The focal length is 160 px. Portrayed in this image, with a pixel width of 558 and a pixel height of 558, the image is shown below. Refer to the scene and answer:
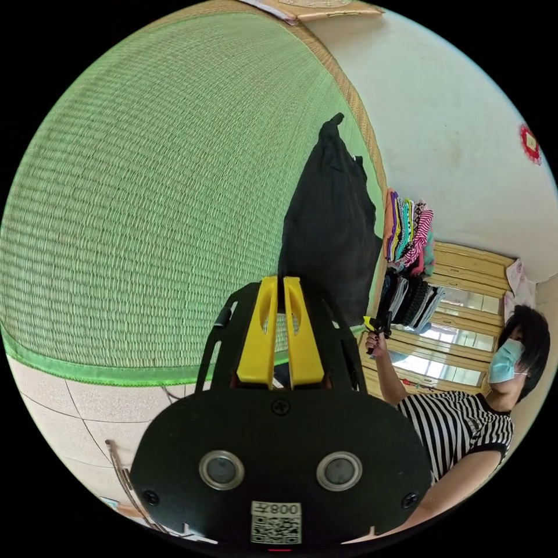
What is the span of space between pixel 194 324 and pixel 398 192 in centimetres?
121.7

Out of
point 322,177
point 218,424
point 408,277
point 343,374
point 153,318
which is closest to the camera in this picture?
point 218,424

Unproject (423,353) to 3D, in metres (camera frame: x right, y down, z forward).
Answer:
(1.221, 0.588, 1.027)

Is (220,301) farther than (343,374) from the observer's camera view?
Yes

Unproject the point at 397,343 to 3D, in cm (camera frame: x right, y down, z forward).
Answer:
(100.7, 50.9, 117.5)

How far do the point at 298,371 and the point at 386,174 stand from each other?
108.3 cm

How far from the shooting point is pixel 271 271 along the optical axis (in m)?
0.191

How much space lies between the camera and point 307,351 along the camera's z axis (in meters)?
0.071

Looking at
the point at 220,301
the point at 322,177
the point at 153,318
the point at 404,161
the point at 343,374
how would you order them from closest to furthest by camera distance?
the point at 343,374
the point at 153,318
the point at 220,301
the point at 322,177
the point at 404,161

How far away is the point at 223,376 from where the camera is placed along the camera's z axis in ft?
0.199

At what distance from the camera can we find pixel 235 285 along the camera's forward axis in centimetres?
15.6

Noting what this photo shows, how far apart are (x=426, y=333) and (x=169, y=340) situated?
165.8cm

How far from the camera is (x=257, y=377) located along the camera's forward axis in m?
0.061

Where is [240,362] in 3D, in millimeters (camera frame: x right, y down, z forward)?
(-18, 34, 66)

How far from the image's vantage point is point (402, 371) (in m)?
1.094

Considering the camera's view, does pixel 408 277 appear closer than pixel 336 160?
No

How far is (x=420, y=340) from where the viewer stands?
3.487 ft

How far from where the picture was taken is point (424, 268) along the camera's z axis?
89.3 centimetres

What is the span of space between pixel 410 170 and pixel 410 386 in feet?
5.286

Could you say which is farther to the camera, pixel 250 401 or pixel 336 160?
pixel 336 160

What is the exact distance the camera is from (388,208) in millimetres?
727

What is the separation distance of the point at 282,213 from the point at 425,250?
118.0cm

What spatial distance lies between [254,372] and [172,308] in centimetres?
9.0
